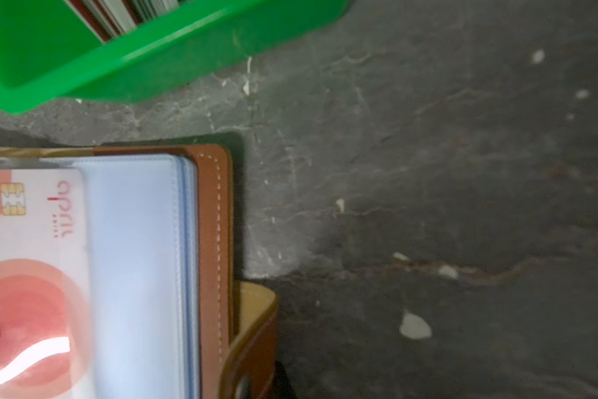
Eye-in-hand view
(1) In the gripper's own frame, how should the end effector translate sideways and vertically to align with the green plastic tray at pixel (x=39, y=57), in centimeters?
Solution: The gripper should go 5.5cm to the left and 8.6cm up.
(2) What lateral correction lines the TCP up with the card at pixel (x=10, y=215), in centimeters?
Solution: Should be 9.0cm to the left.
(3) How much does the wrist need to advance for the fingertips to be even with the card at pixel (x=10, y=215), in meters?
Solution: It's 0.036m.
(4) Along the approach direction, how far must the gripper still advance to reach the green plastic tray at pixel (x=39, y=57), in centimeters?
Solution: About 2.4cm.
